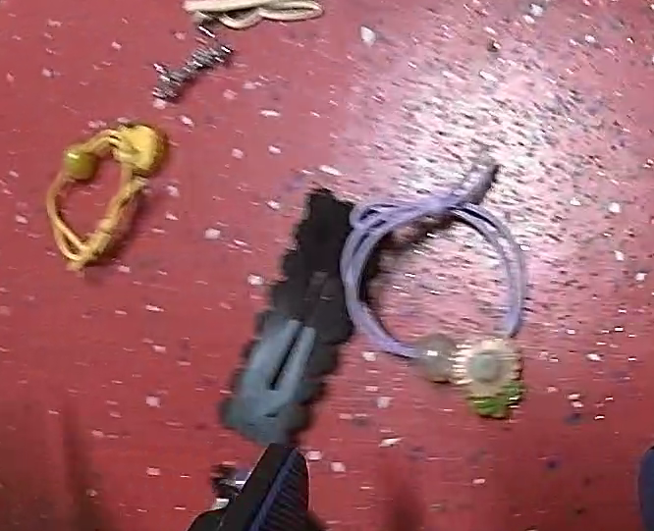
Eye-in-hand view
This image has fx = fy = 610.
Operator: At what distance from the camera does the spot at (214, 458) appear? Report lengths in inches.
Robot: 7.6 inches
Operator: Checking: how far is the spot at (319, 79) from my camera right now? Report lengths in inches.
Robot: 7.8 inches
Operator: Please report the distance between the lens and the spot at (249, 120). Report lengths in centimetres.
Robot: 20.6 centimetres
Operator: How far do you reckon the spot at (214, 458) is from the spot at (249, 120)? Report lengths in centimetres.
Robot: 11.4 centimetres
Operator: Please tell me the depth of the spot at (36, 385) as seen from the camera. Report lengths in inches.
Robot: 9.2 inches
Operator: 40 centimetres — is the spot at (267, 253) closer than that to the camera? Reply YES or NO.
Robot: YES
